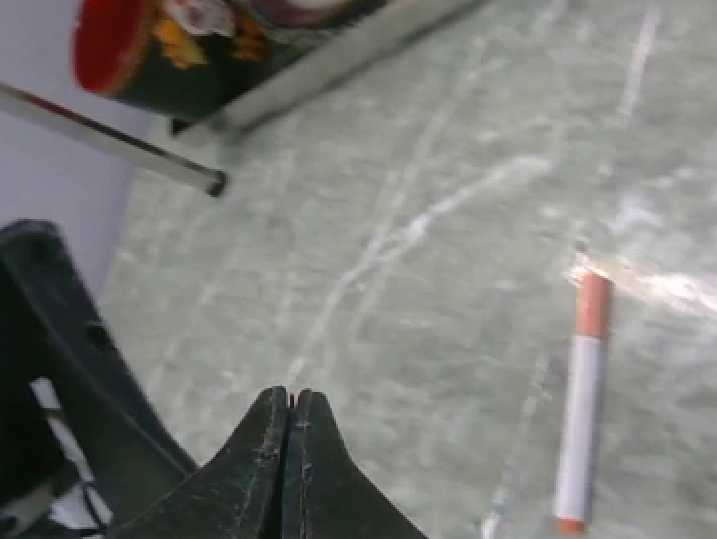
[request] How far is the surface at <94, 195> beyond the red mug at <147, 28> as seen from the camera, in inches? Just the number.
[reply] 9.9
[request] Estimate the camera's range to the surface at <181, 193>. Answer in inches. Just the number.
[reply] 27.5
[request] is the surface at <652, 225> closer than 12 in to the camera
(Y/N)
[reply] N
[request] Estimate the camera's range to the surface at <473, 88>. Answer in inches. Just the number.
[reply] 18.7
